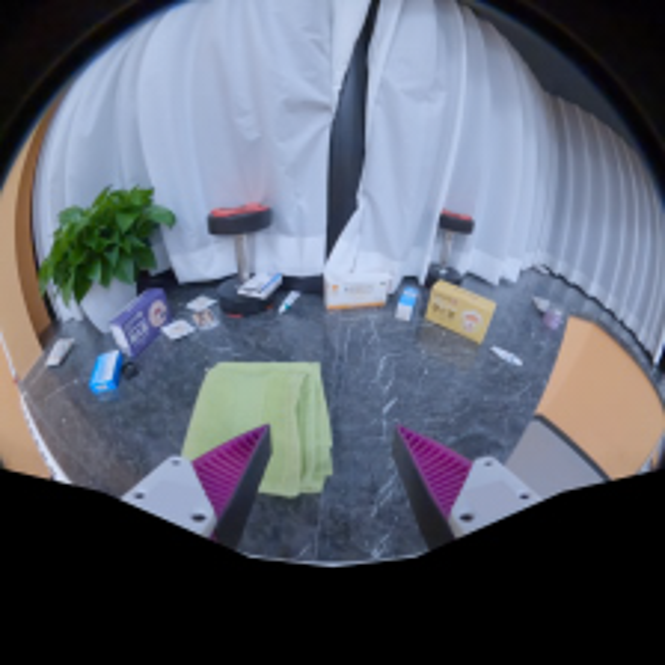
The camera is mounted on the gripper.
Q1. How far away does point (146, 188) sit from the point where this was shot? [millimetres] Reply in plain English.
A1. 480 millimetres, roughly.

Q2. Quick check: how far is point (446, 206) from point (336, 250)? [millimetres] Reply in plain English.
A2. About 433 millimetres.

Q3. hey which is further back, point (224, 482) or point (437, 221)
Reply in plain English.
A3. That would be point (437, 221).

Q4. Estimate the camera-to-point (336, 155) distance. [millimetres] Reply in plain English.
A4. It's about 532 millimetres away.

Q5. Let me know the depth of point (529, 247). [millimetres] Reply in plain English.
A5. That's 1141 millimetres.

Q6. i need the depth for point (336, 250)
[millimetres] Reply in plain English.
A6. Estimated at 669 millimetres.

